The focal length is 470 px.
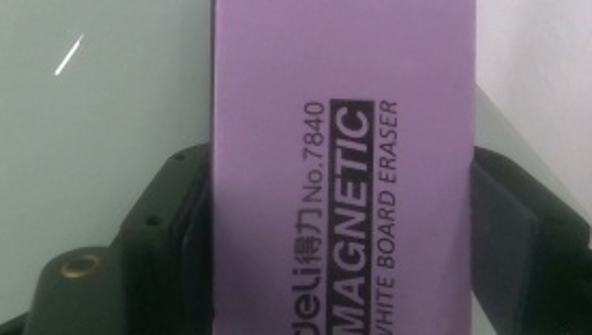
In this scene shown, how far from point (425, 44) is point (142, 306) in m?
0.064

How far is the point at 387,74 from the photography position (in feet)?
0.268

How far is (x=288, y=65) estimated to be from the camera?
80mm

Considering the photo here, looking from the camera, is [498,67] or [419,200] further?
[498,67]

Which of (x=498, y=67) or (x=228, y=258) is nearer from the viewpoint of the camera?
(x=228, y=258)

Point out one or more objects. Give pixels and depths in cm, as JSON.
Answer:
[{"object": "purple eraser", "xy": [344, 175], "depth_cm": 8.0}]

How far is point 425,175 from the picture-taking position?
0.082 meters

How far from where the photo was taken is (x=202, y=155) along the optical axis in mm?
92

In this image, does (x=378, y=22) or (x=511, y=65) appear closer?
(x=378, y=22)

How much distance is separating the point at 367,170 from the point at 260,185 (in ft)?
0.061

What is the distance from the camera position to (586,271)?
0.225 feet

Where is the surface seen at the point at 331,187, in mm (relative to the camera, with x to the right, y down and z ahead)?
(6, 3, 80)

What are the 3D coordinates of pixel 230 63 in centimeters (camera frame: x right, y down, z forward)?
(-1.1, -1.8, 8.0)

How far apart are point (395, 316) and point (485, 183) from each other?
2.8cm

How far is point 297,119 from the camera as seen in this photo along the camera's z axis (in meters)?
0.080

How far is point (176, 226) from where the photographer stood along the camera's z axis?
0.069 meters

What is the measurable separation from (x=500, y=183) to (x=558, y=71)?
0.226 m

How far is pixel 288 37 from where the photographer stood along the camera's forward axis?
80 millimetres
